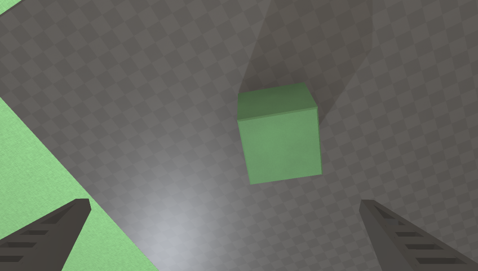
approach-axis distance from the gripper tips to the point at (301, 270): 0.197 m
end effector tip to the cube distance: 0.143 m
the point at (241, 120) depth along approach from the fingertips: 0.134 m
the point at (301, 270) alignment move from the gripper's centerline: right by 0.082 m, down by 0.258 m
